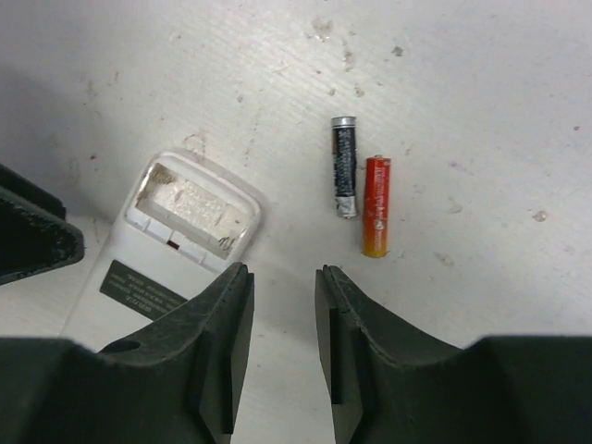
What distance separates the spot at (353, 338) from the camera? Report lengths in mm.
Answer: Estimated at 81 mm.
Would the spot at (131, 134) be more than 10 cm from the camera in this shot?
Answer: yes
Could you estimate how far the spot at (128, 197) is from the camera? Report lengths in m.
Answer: 0.170 m or so.
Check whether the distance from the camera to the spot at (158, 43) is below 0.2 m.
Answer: yes
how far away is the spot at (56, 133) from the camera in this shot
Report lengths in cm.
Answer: 18.1 cm.
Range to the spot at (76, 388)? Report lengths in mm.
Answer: Around 35 mm.
